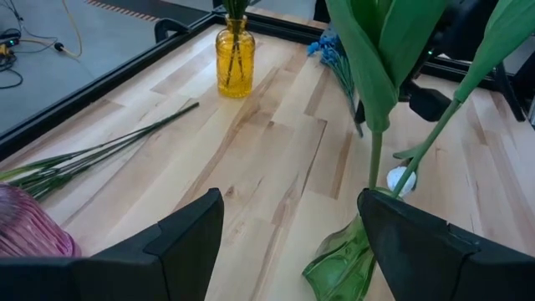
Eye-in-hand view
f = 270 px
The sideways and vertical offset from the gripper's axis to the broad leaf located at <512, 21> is 10 centimeters to the right and 7 centimeters up.
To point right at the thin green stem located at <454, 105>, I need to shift 10 centimeters to the right and 3 centimeters up.
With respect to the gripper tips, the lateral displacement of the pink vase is 19 centimeters to the left.
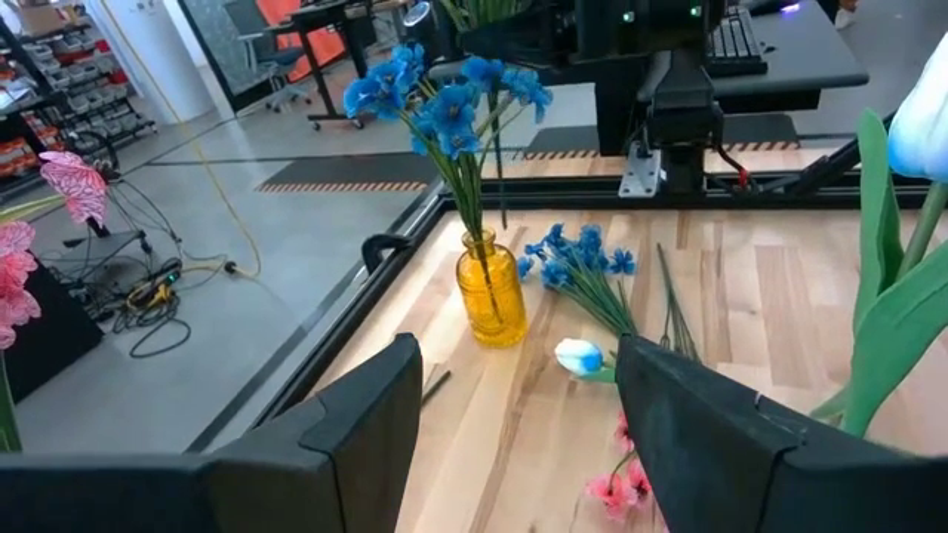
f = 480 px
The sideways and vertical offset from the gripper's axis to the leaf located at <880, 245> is 12 centimeters to the right and 1 centimeter up.
